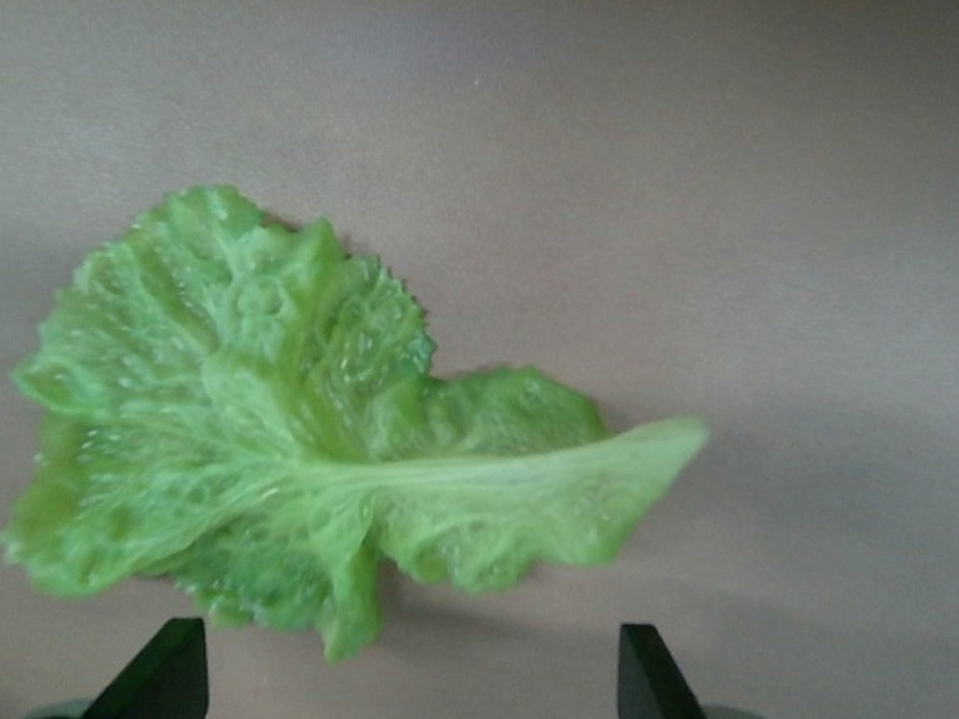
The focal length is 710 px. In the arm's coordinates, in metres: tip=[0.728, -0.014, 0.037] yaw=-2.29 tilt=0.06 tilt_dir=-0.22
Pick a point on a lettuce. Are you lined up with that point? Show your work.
Lettuce: pixel (255, 439)
Where the gripper would land: (429, 585)
Offset right in the picture ≈ -0.042 m
Offset up in the picture ≈ 0.046 m
Picture right, in the arm's axes = (cos(yaw), sin(yaw)) = (cos(-2.29), sin(-2.29)) = (-0.659, -0.752)
Picture up, in the arm's axes = (-sin(yaw), cos(yaw)) = (0.752, -0.659)
Move = offset right · picture right + offset up · picture up = -0.042 · (-0.659, -0.752) + 0.046 · (0.752, -0.659) = (0.062, 0.001) m
Target = tip + move = (0.728, -0.014) + (0.062, 0.001) = (0.790, -0.013) m
Length of the move = √(0.062² + 0.001²) = 0.062 m
Lined up (within 0.02 m)? 0.062 ≥ 0.02, so no
